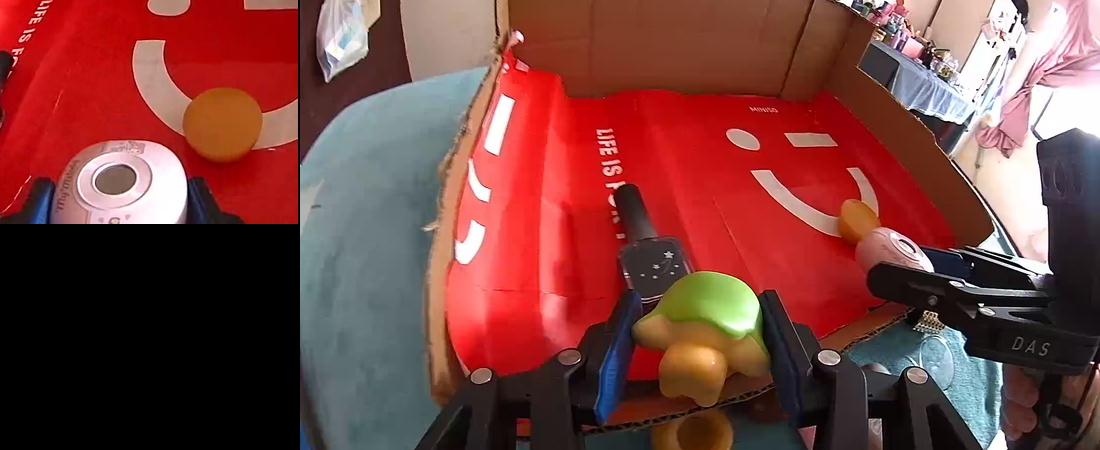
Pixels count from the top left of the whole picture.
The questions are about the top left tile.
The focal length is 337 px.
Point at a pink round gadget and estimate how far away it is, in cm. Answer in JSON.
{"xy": [118, 213], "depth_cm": 9.6}
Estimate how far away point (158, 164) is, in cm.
10.9
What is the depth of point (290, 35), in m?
0.191
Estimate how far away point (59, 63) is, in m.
0.231
